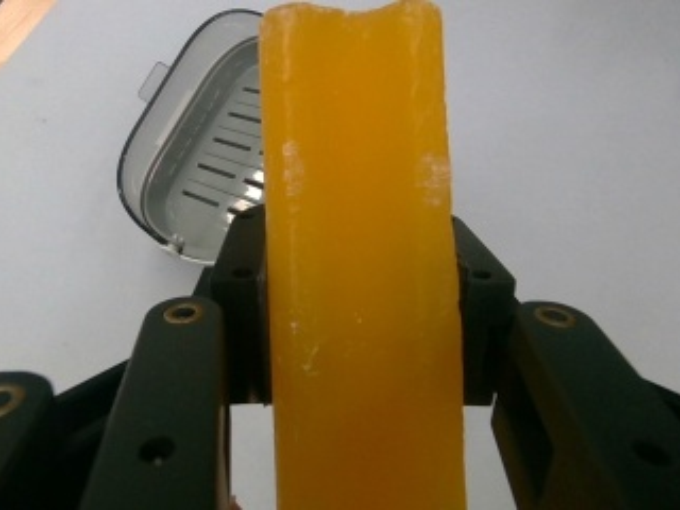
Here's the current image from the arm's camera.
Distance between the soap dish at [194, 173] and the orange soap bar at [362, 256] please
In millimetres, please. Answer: 165 mm
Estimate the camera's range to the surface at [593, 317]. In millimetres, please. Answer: 238 mm
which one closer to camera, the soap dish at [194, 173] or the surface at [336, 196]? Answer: the surface at [336, 196]
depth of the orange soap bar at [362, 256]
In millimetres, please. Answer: 79 mm
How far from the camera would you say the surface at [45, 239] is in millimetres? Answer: 263 mm
